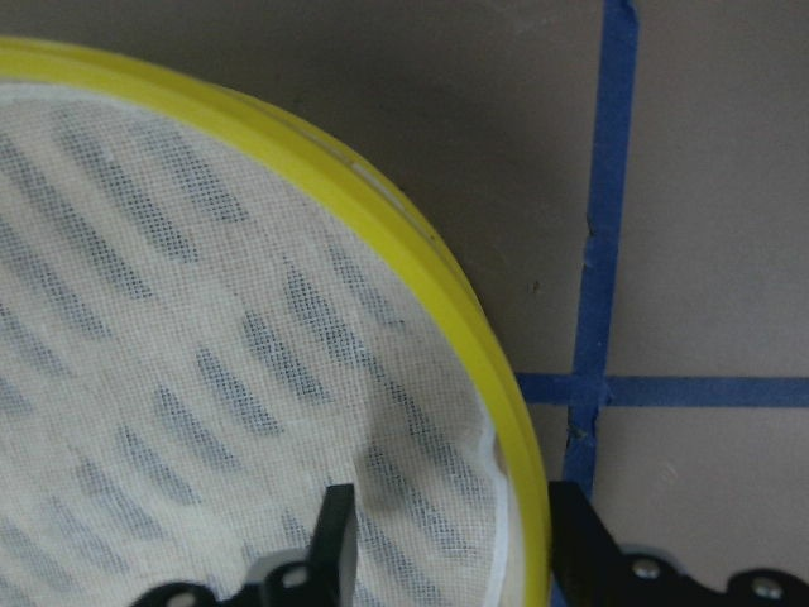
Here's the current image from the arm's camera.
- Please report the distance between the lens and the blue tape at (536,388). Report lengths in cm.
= 18.0
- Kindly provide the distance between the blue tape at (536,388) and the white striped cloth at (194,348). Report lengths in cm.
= 9.9
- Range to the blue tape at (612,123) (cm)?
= 16.1
